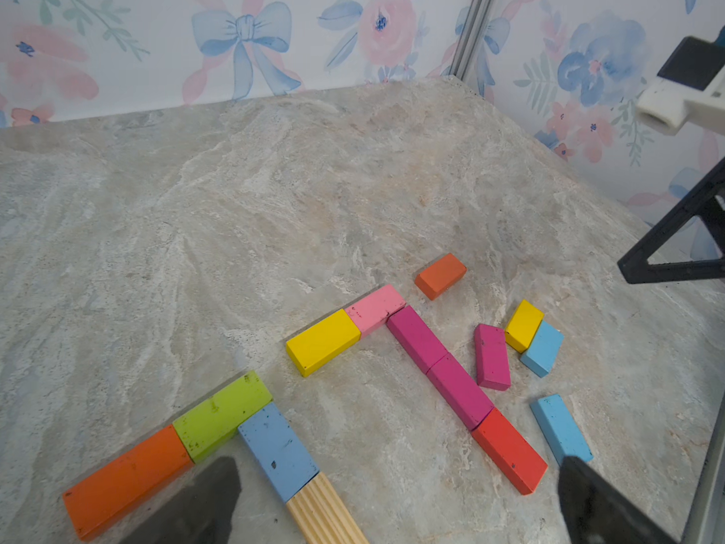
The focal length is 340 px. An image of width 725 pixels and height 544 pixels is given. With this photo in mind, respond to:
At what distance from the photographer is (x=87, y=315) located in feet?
0.986

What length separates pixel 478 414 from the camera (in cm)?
28.3

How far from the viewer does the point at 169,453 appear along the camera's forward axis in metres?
0.236

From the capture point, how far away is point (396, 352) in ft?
1.061

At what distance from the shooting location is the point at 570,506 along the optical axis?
0.081m

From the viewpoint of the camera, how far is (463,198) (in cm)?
49.1

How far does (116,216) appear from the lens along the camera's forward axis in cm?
36.4

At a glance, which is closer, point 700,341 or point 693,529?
point 693,529

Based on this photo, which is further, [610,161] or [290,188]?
[610,161]

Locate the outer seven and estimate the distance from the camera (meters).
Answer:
(280,449), 0.247 meters

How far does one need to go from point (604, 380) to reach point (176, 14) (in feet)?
2.134

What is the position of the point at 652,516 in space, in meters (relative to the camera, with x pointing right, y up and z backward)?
(0.258, -0.203, -0.266)

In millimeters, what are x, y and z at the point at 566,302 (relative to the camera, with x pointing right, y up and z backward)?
(263, -37, -404)

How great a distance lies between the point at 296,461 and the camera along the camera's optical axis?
0.799 ft

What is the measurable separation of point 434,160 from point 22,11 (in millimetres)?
484

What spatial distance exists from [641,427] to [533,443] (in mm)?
136

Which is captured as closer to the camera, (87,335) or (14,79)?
(87,335)

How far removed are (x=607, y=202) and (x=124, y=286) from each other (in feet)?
2.314
